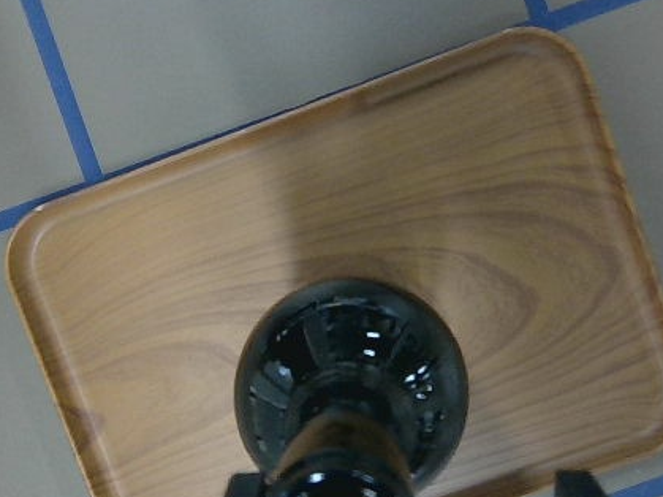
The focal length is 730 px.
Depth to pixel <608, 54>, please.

363 millimeters

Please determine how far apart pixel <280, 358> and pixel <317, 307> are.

20 millimeters

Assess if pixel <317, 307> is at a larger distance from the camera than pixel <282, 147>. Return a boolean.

false

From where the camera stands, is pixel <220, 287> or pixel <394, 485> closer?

pixel <394, 485>

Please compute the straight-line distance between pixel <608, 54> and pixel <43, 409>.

348 millimeters

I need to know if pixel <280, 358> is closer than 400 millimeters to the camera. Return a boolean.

true

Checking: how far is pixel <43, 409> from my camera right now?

399 millimeters

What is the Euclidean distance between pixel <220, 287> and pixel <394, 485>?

248 millimeters

